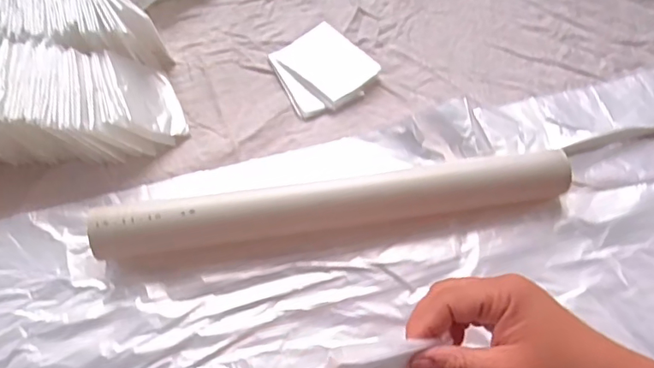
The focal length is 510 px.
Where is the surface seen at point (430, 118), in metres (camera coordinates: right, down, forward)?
(0.089, -0.056, 0.438)

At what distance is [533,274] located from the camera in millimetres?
380

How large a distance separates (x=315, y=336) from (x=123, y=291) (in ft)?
0.470

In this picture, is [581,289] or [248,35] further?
[248,35]

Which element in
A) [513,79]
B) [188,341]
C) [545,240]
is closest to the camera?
[188,341]

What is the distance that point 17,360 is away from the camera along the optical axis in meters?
0.342

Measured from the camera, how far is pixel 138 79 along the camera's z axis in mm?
456

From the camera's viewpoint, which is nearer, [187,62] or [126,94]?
[126,94]

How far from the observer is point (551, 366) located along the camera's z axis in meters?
0.253

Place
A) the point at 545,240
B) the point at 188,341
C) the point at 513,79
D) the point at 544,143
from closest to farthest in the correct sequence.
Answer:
1. the point at 188,341
2. the point at 545,240
3. the point at 544,143
4. the point at 513,79

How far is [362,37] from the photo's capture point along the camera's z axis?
52.7cm

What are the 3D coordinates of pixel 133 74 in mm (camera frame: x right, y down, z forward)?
(-173, -99, 456)

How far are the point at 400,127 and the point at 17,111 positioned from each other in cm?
30.6

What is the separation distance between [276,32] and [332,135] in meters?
0.148

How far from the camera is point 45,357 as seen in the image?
0.343 meters

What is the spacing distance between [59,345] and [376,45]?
383 millimetres

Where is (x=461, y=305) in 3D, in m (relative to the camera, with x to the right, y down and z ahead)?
(0.073, 0.066, 0.276)

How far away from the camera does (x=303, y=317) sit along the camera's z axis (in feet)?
1.196

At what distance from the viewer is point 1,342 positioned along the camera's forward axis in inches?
13.70

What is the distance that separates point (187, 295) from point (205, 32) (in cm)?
28.8

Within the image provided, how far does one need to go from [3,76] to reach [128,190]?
133 millimetres

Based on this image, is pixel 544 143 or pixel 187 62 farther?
pixel 187 62

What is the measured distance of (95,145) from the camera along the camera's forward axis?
416 millimetres
